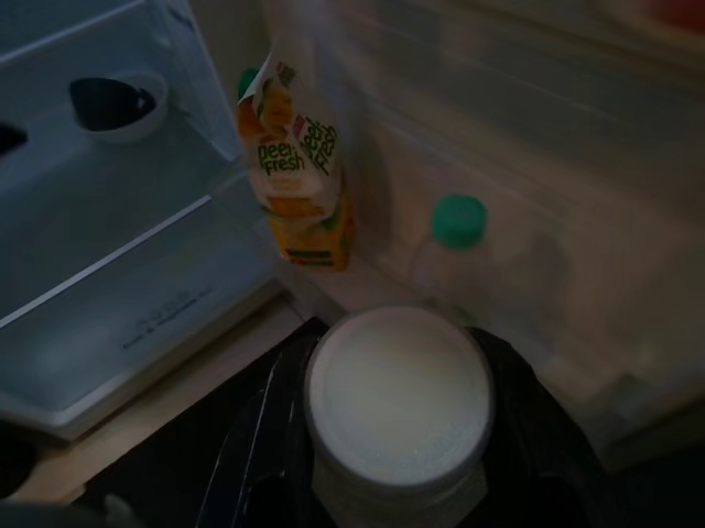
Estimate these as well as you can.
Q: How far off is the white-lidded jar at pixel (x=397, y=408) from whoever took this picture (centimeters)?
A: ~7.8 cm
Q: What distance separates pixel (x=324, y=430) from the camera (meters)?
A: ~0.076 m
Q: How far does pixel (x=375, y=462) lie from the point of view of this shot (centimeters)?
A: ~7.4 cm
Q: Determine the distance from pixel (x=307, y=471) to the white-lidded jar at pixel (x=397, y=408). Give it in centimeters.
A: ~1.8 cm
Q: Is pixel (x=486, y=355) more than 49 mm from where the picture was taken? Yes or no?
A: Yes
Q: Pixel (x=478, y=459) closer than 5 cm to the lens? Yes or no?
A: No
